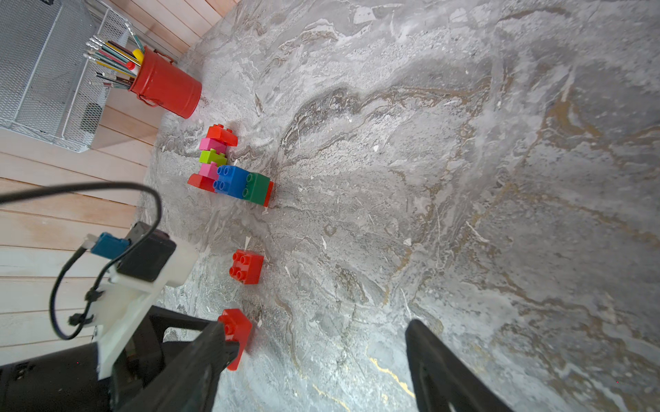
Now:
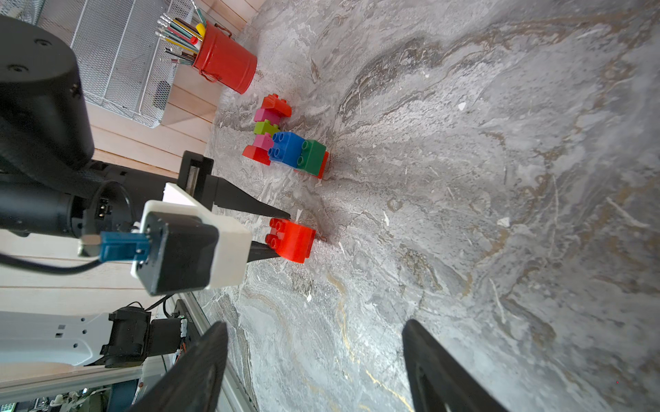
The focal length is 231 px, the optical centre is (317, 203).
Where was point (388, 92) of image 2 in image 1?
[321, 131]
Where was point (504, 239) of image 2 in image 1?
[408, 255]
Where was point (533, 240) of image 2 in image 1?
[426, 255]
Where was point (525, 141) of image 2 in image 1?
[418, 179]
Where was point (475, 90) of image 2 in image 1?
[384, 136]
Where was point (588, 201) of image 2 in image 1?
[456, 224]
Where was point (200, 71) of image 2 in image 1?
[138, 95]
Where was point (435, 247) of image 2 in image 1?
[362, 265]
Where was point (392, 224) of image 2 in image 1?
[329, 247]
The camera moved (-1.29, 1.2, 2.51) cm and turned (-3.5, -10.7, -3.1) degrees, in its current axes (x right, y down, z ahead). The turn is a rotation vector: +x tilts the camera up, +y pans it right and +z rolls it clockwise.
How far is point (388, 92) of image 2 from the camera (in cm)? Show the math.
In image 1: (321, 131)
Lens distortion: small, but non-square pixels can throw off triangulation
Estimated depth ≈ 23.4 cm
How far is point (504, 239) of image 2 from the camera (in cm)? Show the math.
In image 1: (408, 255)
Lens distortion: small
With the camera's turn undone = (408, 255) rotated by (3.5, 10.7, 3.1) degrees = (458, 251)
Parallax in x = 458 − 504 = -46 px
Pixels from centre = 458 − 317 = 141 px
Depth = (focal length × move right − pixels from centre × move ahead) ÷ parallax = (231 × (-1.29) − 141 × 2.51) ÷ (-46) = (-297.99 − 353.91) ÷ (-46) = -651.9 ÷ (-46) = 14.2 cm
